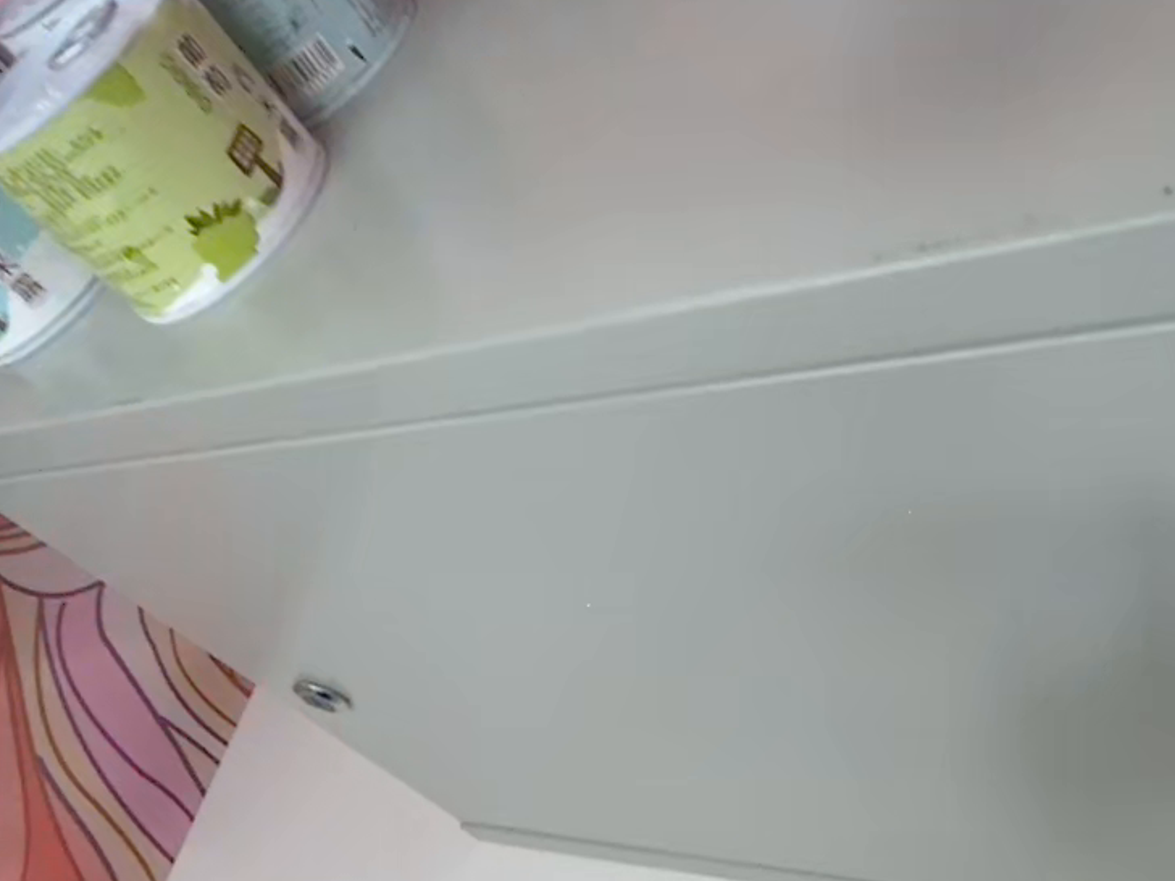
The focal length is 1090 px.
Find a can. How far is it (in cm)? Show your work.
Position in the image: (131, 134)
Edges: (61, 242), (242, 55)
Size in pixels = √((242 - 61)² + (242 - 55)²) = 260 px
True size ≈ 6.9 cm
Distance = focal length · true size / size in pixels = 1090 · 6.9 / 260 = 28.9 cm
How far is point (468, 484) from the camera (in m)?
0.283
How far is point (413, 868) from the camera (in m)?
0.636
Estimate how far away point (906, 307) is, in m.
0.186
